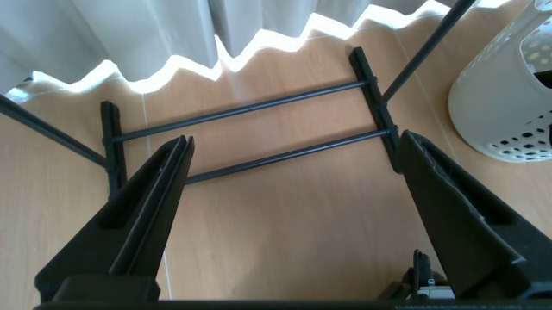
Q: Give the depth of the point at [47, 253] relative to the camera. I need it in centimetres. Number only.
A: 66.3
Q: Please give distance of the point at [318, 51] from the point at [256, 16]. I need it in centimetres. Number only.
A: 23.4
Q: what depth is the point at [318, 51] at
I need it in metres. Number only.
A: 0.891
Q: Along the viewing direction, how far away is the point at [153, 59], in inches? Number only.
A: 30.3
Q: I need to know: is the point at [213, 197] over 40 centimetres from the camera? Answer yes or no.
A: yes
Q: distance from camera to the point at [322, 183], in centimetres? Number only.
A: 75.1
